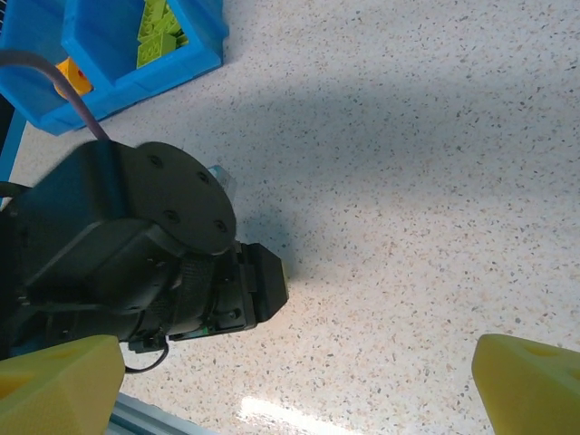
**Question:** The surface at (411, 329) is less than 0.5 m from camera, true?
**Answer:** Yes.

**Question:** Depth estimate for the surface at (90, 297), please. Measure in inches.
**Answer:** Approximately 5.7 in.

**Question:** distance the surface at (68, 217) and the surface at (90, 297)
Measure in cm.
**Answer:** Approximately 4.0 cm.

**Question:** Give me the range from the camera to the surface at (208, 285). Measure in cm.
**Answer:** Approximately 23.2 cm.

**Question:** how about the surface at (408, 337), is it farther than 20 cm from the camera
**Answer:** Yes.

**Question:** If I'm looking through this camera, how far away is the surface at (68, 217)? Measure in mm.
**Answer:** Approximately 123 mm.

